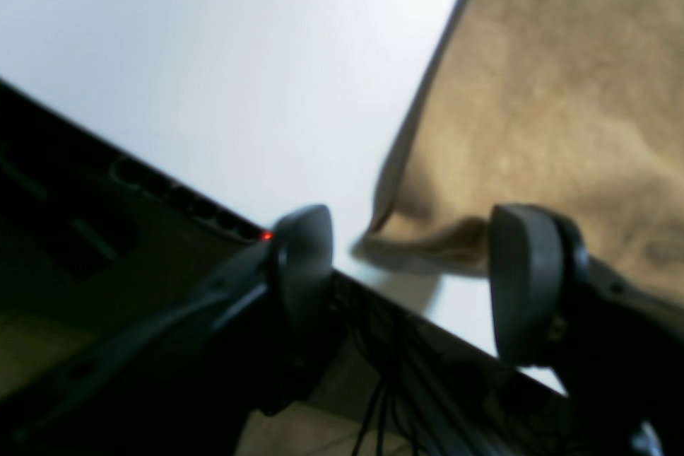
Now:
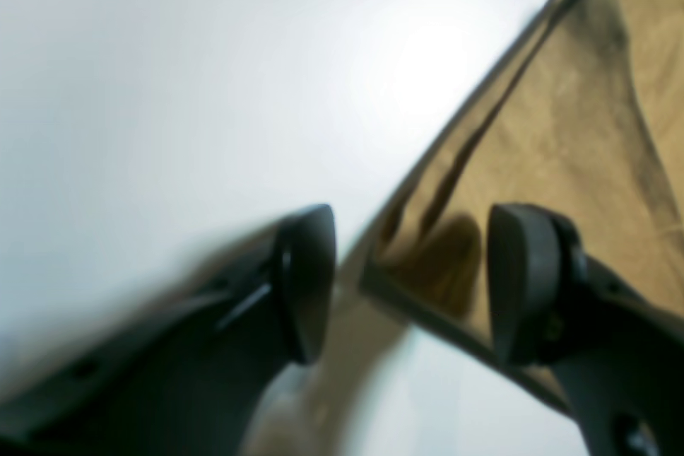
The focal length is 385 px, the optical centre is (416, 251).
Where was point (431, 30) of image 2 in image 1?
out of view
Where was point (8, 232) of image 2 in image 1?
out of view
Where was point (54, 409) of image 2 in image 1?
on the gripper
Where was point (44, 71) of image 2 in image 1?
out of view
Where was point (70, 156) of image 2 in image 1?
out of view
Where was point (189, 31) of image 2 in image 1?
out of view
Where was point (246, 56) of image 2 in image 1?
out of view
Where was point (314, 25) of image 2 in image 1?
out of view
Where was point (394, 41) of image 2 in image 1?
out of view
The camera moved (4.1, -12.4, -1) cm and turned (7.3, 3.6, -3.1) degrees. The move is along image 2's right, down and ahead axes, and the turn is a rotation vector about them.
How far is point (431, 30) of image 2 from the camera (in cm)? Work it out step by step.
In image 1: out of view, so can't triangulate
Estimated depth ≈ 12.8 cm
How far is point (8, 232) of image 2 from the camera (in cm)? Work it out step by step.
In image 1: out of view, so can't triangulate
Estimated depth ≈ 9.6 cm
